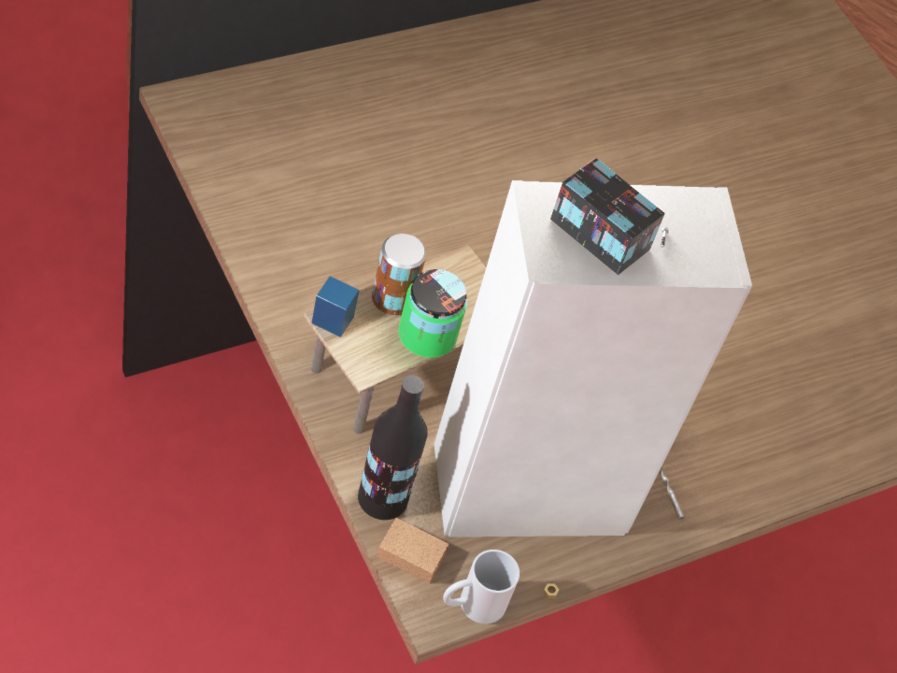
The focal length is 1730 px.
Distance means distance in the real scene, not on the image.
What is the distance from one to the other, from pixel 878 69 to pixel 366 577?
4.649 ft

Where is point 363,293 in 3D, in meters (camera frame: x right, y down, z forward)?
(-0.129, -0.066, 2.613)

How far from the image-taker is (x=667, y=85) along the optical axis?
3200mm

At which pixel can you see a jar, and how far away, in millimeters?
(433, 313), 2475 millimeters

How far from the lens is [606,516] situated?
255.5 cm

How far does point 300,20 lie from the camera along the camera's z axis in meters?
3.02

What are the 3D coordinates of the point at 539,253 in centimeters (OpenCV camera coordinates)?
(11.0, -10.0, 209.7)

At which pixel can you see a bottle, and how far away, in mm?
[394,454], 2412 mm

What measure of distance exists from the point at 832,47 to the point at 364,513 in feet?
4.68

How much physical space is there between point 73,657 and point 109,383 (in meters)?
0.63

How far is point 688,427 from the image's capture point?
274.7 cm

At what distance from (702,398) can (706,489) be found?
17.1 cm

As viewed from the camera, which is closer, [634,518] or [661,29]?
[634,518]

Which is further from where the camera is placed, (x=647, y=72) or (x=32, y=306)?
(x=32, y=306)

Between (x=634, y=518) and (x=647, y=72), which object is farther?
(x=647, y=72)

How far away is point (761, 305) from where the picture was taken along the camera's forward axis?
2924 mm

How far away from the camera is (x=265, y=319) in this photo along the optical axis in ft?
8.97

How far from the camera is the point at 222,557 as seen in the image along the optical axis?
3.46 metres

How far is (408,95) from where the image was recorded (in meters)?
3.07
